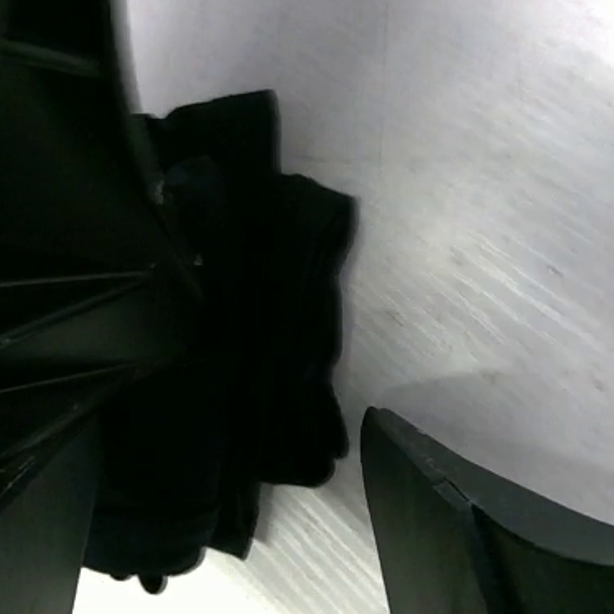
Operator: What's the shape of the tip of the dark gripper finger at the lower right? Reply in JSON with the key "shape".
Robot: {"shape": "tapered with a rounded end"}
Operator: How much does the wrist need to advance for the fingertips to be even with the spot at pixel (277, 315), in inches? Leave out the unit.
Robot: 0.7
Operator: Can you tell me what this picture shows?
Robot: A close view of a dark gripper over a pale, streaky surface, with a black, uneven-edged item that looks like folded fabric beside it.
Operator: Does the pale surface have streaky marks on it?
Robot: Yes, it does.
